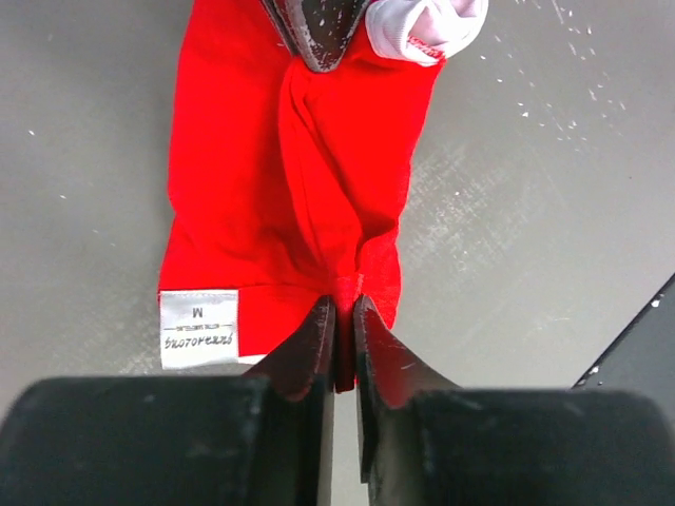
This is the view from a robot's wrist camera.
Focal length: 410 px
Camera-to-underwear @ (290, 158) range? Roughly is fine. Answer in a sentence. It's about 152 millimeters away.
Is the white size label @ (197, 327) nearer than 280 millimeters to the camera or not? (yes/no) yes
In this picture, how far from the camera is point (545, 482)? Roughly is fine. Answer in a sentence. That's 29 millimeters.
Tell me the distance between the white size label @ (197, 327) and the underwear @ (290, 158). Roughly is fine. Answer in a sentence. They're about 83 millimeters apart.
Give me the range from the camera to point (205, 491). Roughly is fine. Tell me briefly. 29 millimeters.
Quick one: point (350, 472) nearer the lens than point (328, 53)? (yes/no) no
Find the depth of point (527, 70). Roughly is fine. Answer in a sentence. The depth is 209 millimeters.
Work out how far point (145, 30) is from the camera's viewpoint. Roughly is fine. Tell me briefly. Somewhere near 173 millimeters.
